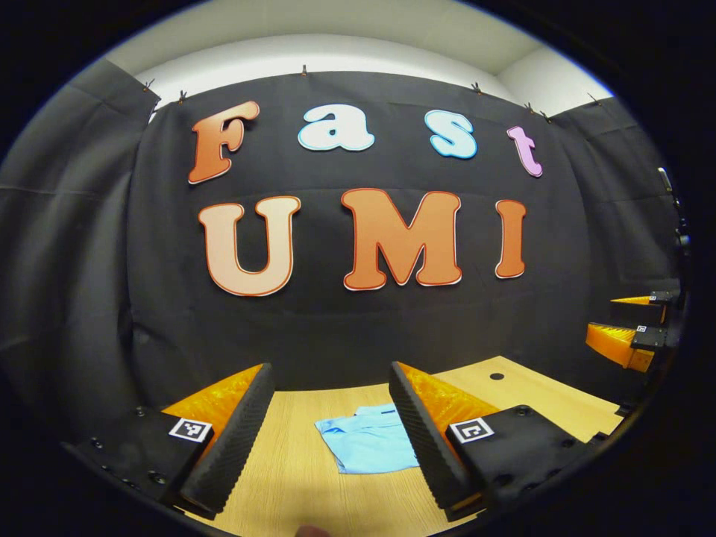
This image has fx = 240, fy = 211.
How far back from the lens is the point at column 289, row 165? Use a full sentence.
Answer:
Looking through the camera, the point at column 289, row 165 is about 649 mm away.
How far back from the lens is the point at column 299, row 245? Use a full sentence.
Answer:
Looking through the camera, the point at column 299, row 245 is about 664 mm away.
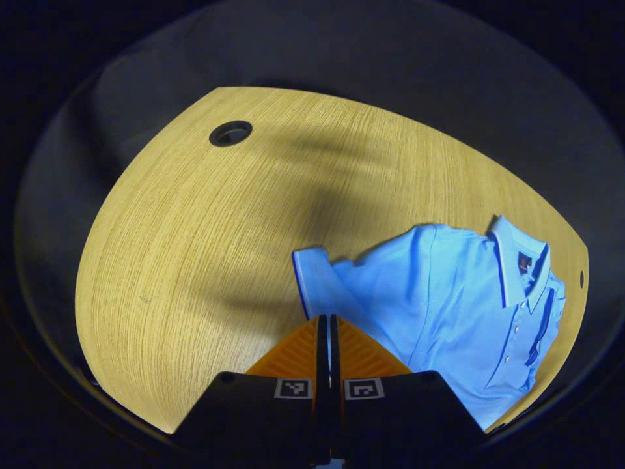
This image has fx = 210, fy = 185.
How far back from the lens is the point at column 342, row 344? Use a full sentence.
Answer:
Looking through the camera, the point at column 342, row 344 is about 101 mm away.
How far back from the lens is the point at column 344, row 240? Use a full sentence.
Answer:
Looking through the camera, the point at column 344, row 240 is about 178 mm away.
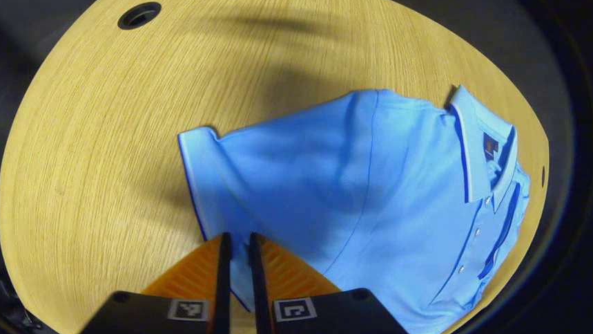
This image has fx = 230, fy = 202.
How far back from the lens is the point at column 259, row 148? Use a full sentence.
Answer:
Looking through the camera, the point at column 259, row 148 is about 146 mm away.
How far back from the lens is the point at column 266, row 122? Use a full sentence.
Answer:
Looking through the camera, the point at column 266, row 122 is about 149 mm away.
